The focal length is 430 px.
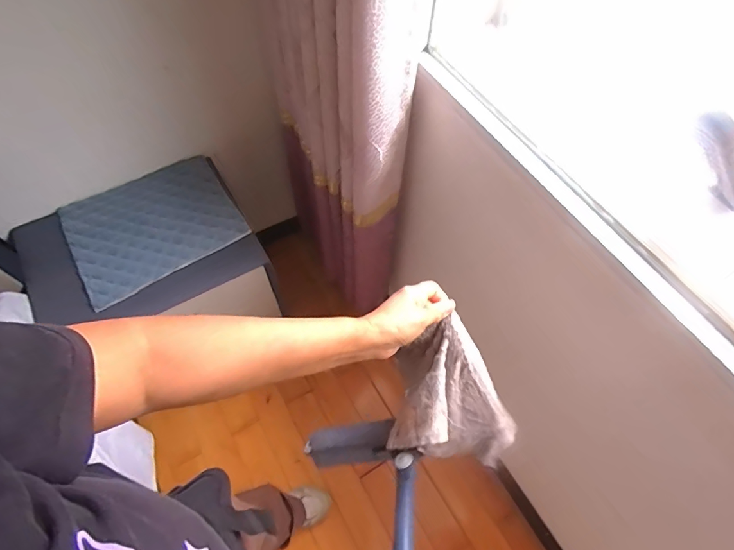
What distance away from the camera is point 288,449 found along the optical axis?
1293 millimetres

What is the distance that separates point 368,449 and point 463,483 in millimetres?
750

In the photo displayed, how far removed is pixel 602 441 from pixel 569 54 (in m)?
1.033

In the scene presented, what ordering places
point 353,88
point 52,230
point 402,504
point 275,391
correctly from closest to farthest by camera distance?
point 402,504 < point 353,88 < point 52,230 < point 275,391

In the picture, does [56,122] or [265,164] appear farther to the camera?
[265,164]

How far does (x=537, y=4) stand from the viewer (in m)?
0.750

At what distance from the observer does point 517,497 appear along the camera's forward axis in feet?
3.862

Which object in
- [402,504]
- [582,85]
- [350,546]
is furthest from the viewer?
[350,546]

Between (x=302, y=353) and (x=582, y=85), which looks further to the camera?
(x=582, y=85)

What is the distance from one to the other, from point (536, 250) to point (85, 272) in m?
1.026

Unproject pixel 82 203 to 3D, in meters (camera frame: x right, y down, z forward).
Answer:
(-0.691, -0.173, 1.065)

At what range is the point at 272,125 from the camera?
3.905 ft

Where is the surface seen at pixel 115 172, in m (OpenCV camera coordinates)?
(-0.643, -0.261, 1.117)

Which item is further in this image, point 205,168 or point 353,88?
point 205,168

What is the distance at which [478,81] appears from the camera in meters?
0.800

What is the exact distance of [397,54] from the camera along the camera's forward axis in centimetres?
62.2

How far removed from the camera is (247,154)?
124.4cm

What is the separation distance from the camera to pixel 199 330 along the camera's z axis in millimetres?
363

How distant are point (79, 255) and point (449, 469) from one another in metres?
1.087

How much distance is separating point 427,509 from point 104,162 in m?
1.213

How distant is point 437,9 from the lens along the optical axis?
0.696 m

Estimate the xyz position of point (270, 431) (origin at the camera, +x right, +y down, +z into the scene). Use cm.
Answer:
(-28.9, 47.0, 129.4)

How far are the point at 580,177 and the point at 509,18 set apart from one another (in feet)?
1.051
